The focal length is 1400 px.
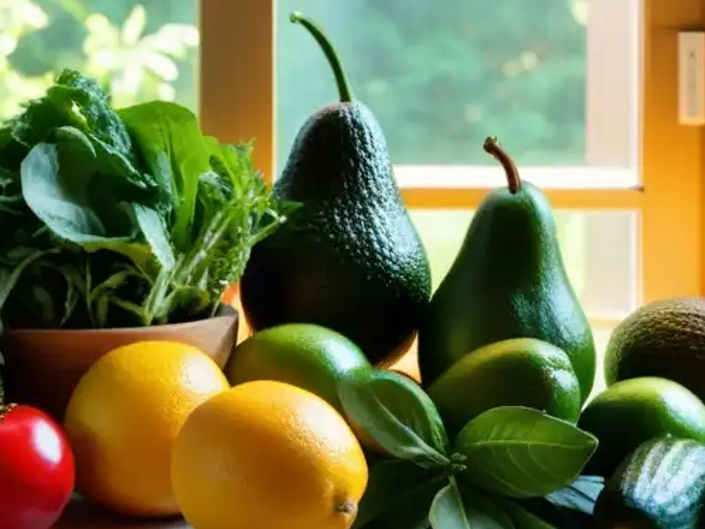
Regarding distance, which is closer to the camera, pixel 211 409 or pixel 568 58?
pixel 211 409

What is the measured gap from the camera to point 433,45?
5.05ft

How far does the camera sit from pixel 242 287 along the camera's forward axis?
3.07 feet

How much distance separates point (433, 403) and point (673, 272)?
0.82 metres

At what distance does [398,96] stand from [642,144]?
270 millimetres

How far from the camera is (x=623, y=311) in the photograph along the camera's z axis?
61.5 inches

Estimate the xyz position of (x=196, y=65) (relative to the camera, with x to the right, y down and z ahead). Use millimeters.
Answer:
(-169, -215, 1503)

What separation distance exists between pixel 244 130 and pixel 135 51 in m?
0.15

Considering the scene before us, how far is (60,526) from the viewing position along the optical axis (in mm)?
767

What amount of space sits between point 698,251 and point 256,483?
0.97 m

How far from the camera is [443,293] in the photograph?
0.90 m

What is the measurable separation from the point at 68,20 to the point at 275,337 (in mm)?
805

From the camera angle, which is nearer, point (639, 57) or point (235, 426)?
point (235, 426)

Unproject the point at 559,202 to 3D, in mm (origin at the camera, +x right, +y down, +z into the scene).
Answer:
(224, -67, 1525)

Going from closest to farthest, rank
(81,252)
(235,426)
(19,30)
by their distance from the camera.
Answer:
(235,426), (81,252), (19,30)

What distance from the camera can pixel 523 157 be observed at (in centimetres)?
156

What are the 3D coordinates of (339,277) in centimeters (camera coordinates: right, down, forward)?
(-1, 1, 90)

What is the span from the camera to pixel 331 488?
0.67 metres

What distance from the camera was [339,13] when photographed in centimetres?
153

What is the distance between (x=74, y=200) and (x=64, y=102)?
0.07 metres

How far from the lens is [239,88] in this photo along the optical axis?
150 centimetres

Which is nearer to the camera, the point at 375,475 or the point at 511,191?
the point at 375,475

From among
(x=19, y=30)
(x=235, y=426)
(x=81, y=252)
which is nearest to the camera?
(x=235, y=426)
